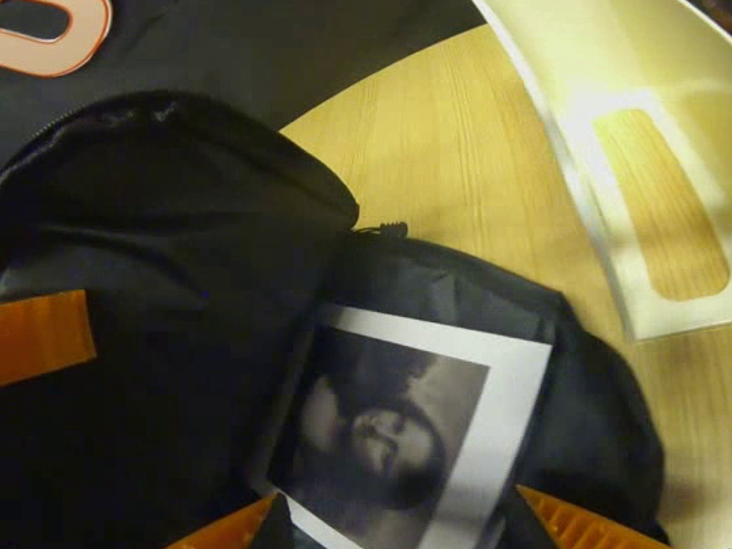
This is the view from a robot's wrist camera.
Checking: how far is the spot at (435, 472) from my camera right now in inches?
about 8 in
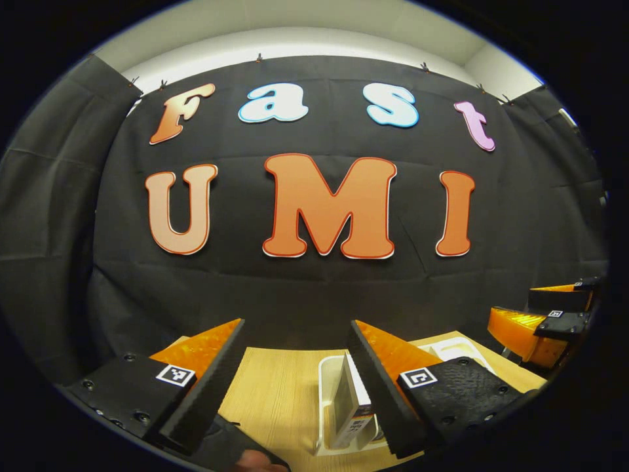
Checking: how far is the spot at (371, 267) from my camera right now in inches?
about 23 in
